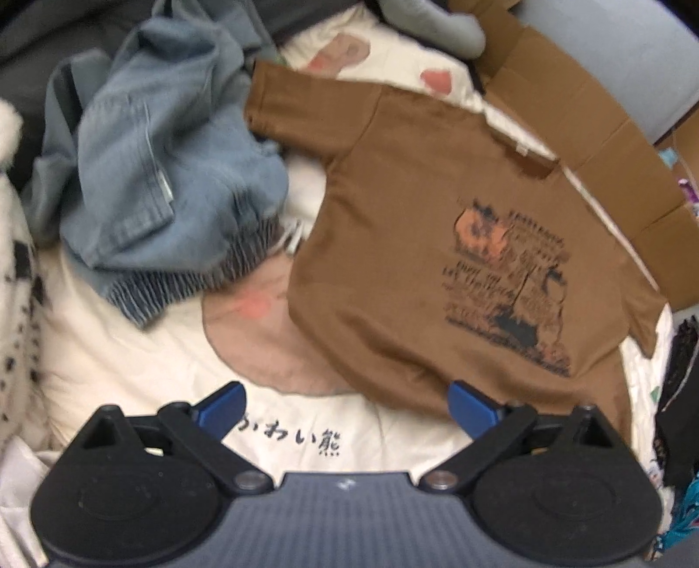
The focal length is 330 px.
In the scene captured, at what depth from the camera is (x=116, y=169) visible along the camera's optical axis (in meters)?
0.20

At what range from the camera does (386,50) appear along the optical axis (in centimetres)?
41.0

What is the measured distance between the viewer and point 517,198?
42.5 centimetres

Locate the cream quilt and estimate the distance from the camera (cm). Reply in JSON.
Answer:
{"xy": [109, 372], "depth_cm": 23.1}

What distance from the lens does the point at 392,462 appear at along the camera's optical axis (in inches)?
10.96

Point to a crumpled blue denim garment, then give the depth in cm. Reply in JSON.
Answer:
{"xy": [153, 166], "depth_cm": 21.4}

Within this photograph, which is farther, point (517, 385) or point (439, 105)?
point (439, 105)

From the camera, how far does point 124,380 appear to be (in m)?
0.23

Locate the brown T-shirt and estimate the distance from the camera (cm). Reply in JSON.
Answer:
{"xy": [415, 261], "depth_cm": 34.0}

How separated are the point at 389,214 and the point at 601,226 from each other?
1.557 ft

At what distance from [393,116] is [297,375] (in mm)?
368

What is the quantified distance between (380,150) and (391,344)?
24.8 centimetres

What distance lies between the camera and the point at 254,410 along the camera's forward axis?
266 millimetres

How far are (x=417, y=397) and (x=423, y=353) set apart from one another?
0.04 m

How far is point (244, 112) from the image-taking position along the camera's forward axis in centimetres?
31.8

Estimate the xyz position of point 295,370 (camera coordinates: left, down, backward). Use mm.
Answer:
(46, 57, -286)

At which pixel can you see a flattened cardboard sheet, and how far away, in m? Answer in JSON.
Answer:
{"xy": [581, 114], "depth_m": 0.458}

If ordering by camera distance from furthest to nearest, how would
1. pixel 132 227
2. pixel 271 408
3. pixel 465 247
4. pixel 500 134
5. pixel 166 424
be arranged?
1. pixel 500 134
2. pixel 465 247
3. pixel 271 408
4. pixel 132 227
5. pixel 166 424

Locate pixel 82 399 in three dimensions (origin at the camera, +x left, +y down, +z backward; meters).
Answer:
(0.238, 0.083, -0.213)

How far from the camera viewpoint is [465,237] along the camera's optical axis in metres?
0.37

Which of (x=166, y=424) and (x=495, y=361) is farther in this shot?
(x=495, y=361)
